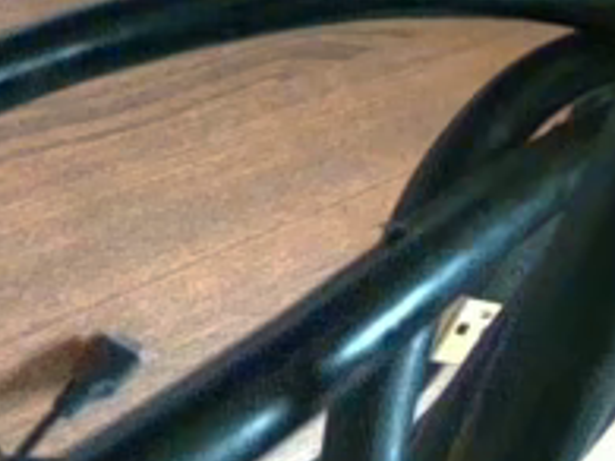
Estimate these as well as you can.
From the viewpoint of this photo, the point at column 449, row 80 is 24.1 in away.
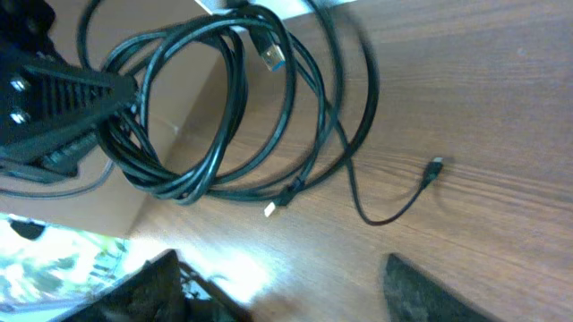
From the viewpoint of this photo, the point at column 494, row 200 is 14.2 in away.
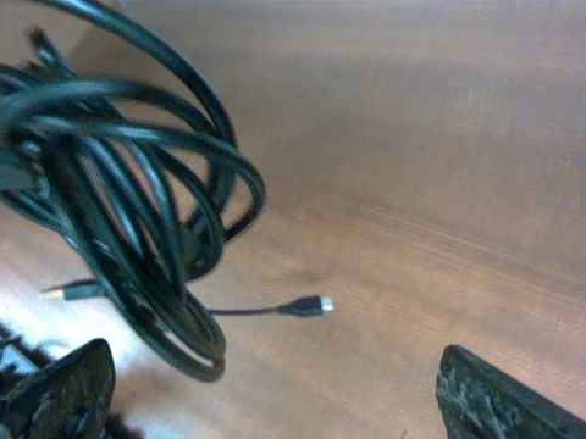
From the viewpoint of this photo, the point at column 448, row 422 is 3.5 in away.
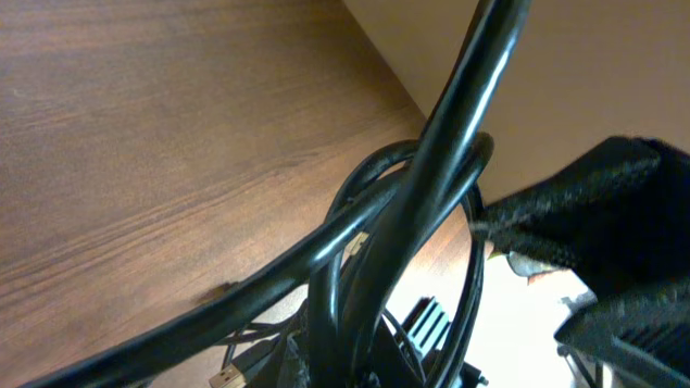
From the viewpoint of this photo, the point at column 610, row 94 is 25.2 in away.
